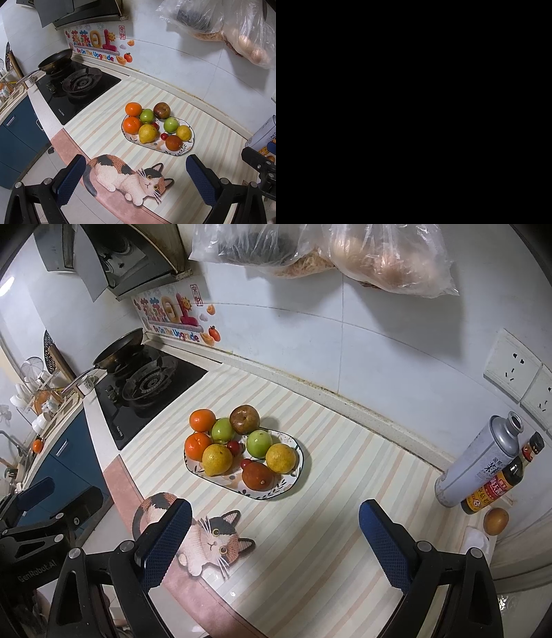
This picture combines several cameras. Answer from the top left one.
Along the camera's viewing axis, the dark red-orange fruit at (173, 143) is 14 in out.
Pixel (51, 101) has a depth from the camera of 23 in.
From where the picture was taken, pixel (86, 178) is about 13 in away.
The direct distance between the brown-red fruit at (162, 110) and the dark red-orange fruit at (173, 143) works out to 5 in.
From the camera, the oval patterned plate at (184, 150) is more distant than pixel (113, 213) by 4 in.
Of the brown-red fruit at (162, 110) and pixel (42, 144), the lower depth value goes to the brown-red fruit at (162, 110).
